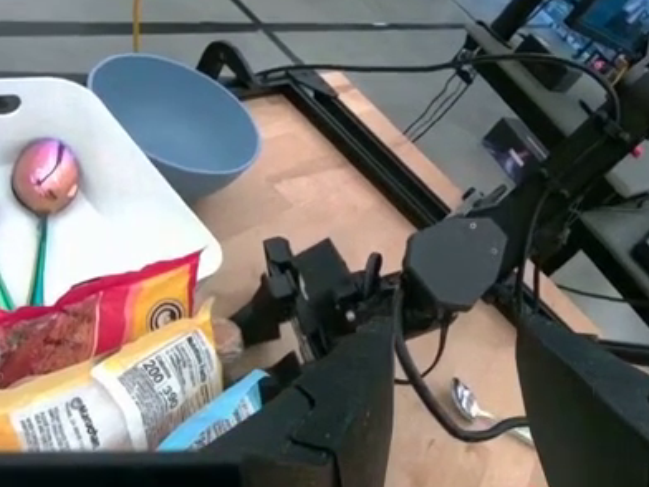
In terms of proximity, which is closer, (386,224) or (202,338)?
(202,338)

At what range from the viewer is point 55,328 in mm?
265

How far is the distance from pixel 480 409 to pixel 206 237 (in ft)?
1.118

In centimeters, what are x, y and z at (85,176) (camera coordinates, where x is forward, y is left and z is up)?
(45.9, 18.9, 5.4)

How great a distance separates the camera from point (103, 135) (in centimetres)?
43.4

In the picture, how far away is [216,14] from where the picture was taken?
2.617 metres

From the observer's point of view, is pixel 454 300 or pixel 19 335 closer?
pixel 19 335

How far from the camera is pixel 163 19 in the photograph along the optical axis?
2348mm

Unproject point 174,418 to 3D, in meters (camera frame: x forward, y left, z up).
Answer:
(0.288, 0.075, -0.089)

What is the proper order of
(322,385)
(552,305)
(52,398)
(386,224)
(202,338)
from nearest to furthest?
(322,385)
(52,398)
(202,338)
(386,224)
(552,305)

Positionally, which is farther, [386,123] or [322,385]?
[386,123]

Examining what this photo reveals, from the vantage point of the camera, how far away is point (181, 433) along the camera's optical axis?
0.277 meters

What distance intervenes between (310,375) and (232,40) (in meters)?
2.652

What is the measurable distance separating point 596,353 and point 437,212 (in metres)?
0.669

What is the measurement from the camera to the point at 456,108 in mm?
3488

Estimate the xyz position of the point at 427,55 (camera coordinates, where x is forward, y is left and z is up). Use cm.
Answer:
(385.1, -76.2, 137.8)

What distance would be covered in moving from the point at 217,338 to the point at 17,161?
8.23 inches

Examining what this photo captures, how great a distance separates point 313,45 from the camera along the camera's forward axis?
293.7cm

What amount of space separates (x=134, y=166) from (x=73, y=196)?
0.061 meters

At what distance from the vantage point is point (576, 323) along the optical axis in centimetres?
75.4

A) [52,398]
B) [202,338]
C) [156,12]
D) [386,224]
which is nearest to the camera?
[52,398]

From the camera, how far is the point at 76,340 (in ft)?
0.922

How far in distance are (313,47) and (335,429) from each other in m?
3.057
